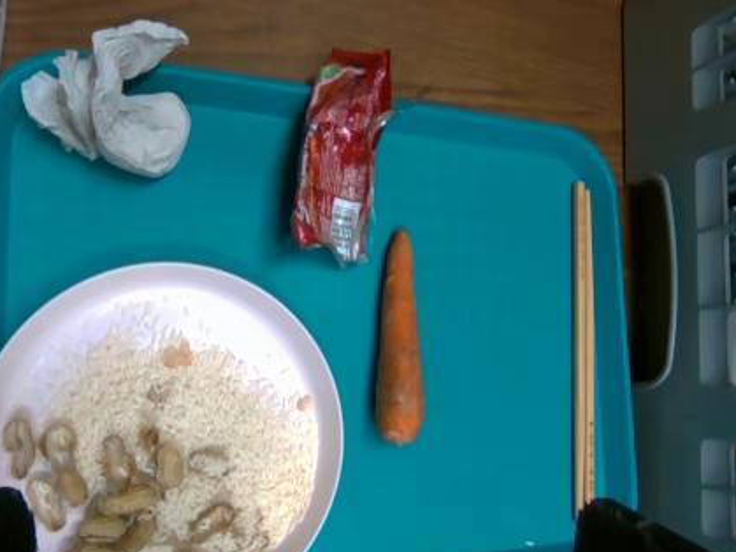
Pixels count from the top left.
If the goal is alignment with the tray at (450, 521), is the correct sideways move for the gripper right or left?
Answer: Right.
Moving the gripper 9 cm ahead, are its fingertips carried past the tray at (450, 521)?
Answer: No.
Does the white plate at (227, 315) lie to the left of the gripper?
Answer: Yes.
If you use the red crinkled snack wrapper as a reference, is the white plate at (227, 315) on the left or the right in the photo?
Answer: Left.
Which vertical direction in the image leads the gripper away from the tray at (450, 521)?
Answer: Up.
To reach the tray at (450, 521), which vertical direction in the picture must the white plate at (227, 315) travel?
Answer: Down.
